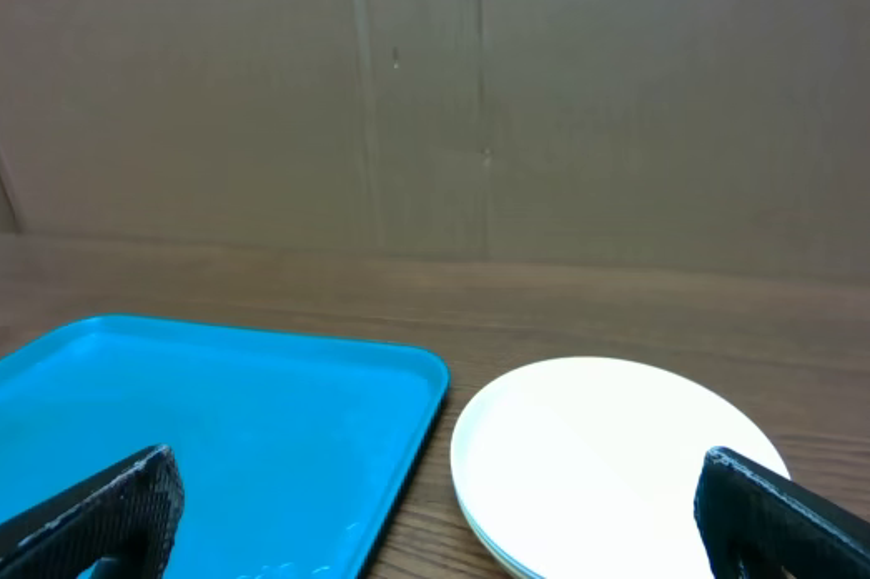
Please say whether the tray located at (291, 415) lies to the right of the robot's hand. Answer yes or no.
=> No
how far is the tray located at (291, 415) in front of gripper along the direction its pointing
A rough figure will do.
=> ~10 inches
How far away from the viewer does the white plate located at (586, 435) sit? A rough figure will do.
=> ~14 inches
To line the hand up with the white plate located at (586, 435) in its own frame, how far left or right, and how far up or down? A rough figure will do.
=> 4 inches to the right, then 7 inches down
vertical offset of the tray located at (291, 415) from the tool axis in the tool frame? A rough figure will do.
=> 8 inches down
